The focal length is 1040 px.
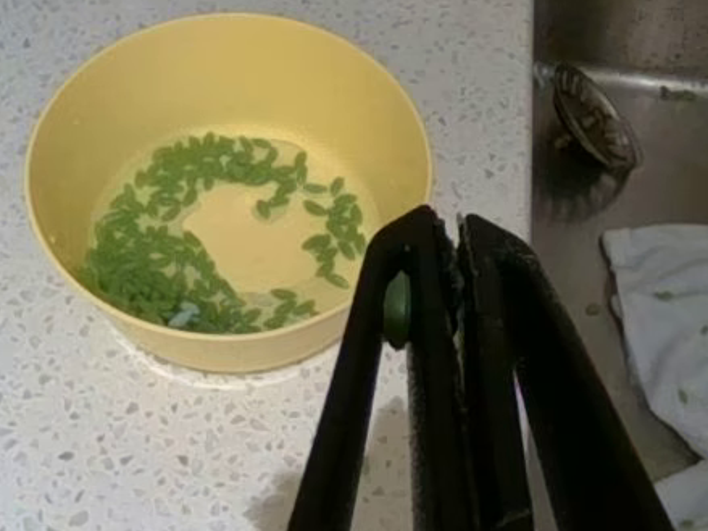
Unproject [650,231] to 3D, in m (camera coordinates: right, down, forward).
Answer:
(0.161, -0.019, 0.562)

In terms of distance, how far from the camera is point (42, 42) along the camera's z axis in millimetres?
369

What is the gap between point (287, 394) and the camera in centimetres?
30.4

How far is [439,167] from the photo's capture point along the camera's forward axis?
347mm

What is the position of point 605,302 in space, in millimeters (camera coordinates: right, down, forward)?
(134, 19, 550)

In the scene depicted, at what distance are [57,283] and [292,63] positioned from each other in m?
0.10

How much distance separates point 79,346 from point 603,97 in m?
0.39

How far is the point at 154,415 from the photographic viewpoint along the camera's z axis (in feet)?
0.98

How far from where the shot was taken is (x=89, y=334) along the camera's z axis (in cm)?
31.3

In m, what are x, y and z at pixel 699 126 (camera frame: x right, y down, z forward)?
(0.201, -0.081, 0.605)

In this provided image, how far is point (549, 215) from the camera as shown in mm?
575

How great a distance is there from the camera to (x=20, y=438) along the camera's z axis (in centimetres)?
29.4

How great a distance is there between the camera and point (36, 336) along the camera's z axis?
31.2 centimetres

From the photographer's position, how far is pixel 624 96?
61.0 cm
